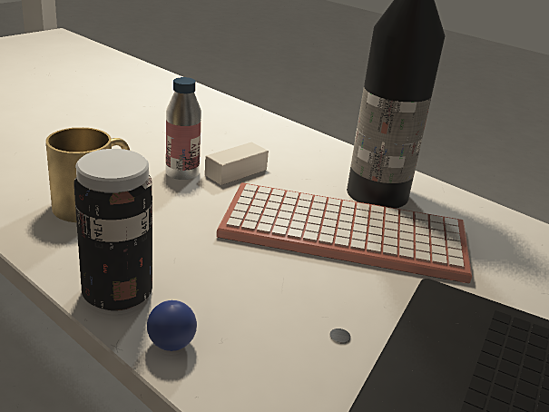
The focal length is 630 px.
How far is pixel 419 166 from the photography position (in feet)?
9.49

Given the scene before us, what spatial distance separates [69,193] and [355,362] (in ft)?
1.28

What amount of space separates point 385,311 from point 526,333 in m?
0.14

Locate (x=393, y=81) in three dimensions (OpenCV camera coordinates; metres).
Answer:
(0.147, -0.155, 0.790)

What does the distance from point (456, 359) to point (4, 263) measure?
49.2cm

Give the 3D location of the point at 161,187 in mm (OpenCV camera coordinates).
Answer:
(-158, -26, 872)

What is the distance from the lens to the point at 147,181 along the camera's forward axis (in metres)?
0.60

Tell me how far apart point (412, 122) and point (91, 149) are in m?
0.41

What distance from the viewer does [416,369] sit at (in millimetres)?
589

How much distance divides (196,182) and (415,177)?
13.15 inches

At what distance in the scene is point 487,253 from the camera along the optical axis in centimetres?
80.0

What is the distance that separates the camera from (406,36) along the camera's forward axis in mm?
763

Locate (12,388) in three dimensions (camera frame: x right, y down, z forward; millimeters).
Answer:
(-647, 452, 1533)

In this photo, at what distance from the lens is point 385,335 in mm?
645

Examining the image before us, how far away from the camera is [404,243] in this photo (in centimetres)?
77.0

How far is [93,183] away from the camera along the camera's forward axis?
563mm

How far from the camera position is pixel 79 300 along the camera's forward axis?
0.64 meters

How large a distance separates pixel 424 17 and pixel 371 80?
0.10 metres
